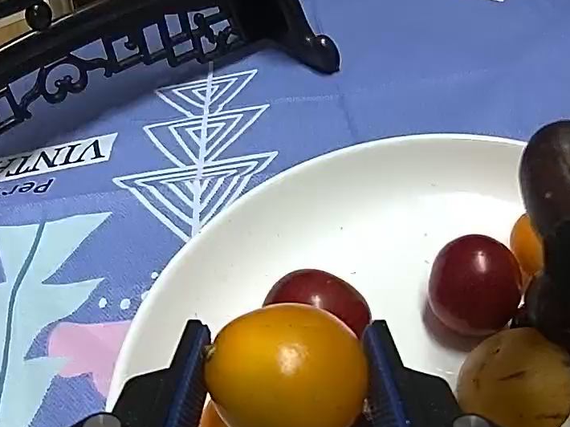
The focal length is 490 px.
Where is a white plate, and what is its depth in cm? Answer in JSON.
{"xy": [369, 212], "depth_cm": 23.0}
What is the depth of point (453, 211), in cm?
22.8
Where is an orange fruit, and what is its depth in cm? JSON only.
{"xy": [284, 375], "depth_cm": 9.9}
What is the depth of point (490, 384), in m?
0.136
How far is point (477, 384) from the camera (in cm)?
14.0
